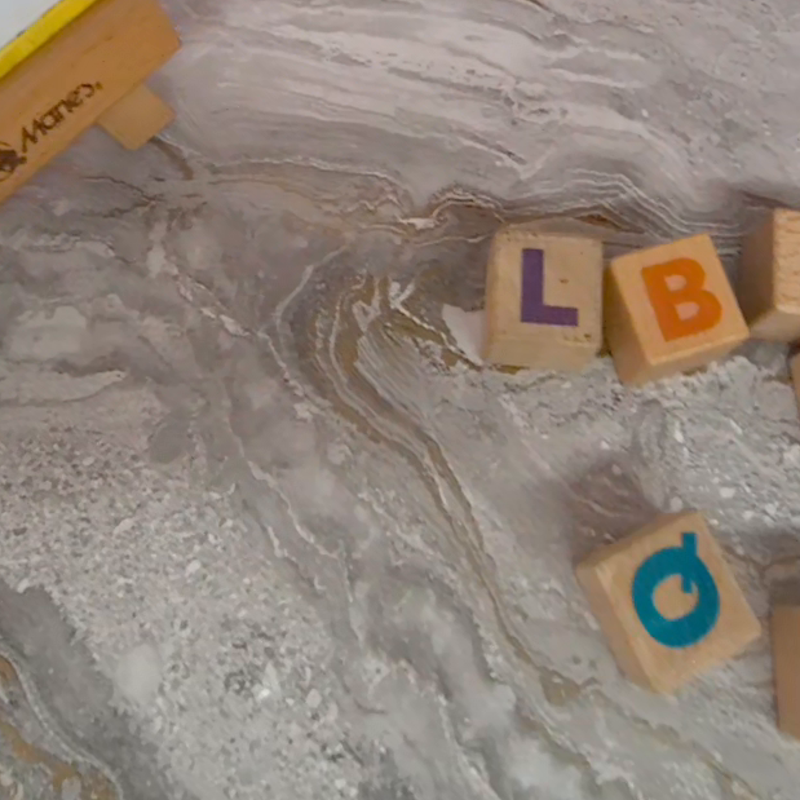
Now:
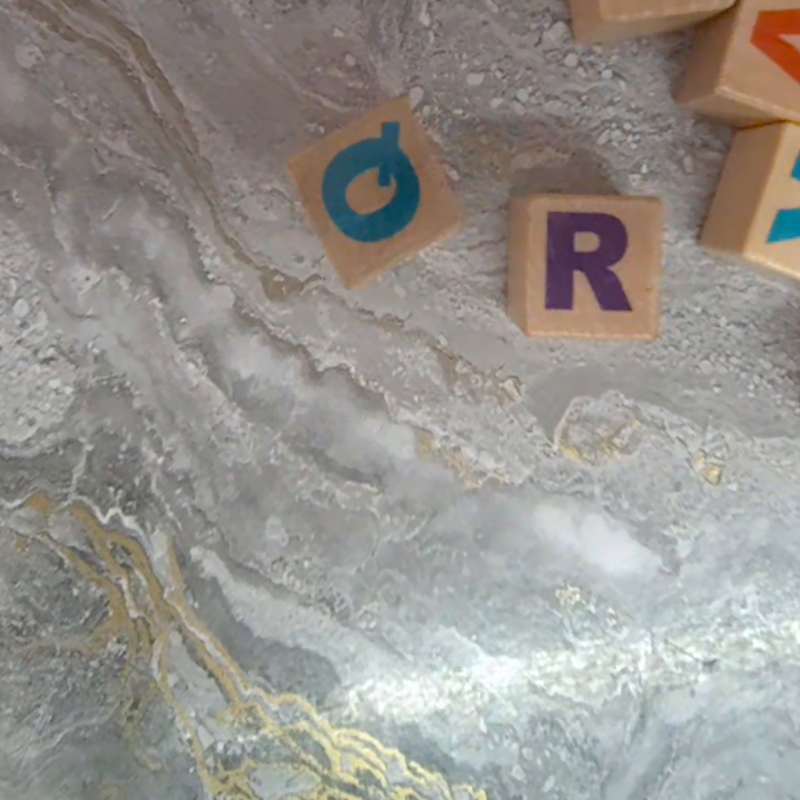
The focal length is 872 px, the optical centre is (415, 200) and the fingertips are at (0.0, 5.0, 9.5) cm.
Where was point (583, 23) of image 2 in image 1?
out of view
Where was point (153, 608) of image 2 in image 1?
out of view
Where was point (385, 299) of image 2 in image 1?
[660, 708]
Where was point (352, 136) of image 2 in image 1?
[656, 543]
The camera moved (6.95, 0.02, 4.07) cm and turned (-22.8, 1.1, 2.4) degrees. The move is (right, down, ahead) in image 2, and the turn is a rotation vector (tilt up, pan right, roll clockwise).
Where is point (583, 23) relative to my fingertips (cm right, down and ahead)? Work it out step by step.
In image 1: out of view, so can't triangulate
Depth by eye ≈ 20.3 cm
Right of the camera ≈ 3.9 cm
Down from the camera ≈ -3.8 cm
Offset = (right, down, depth) − fingertips = (3.9, -3.8, 20.3) − (0.0, 5.0, 9.5) = (3.9, -8.8, 10.8) cm
Would the fingertips close on that exact spot? no
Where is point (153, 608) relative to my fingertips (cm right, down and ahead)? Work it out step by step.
In image 1: out of view, so can't triangulate
Depth by eye ≈ 21.6 cm
Right of the camera ≈ -6.5 cm
Down from the camera ≈ 9.5 cm
Offset = (right, down, depth) − fingertips = (-6.5, 9.5, 21.6) − (0.0, 5.0, 9.5) = (-6.5, 4.5, 12.1) cm
Would the fingertips close on that exact spot? no
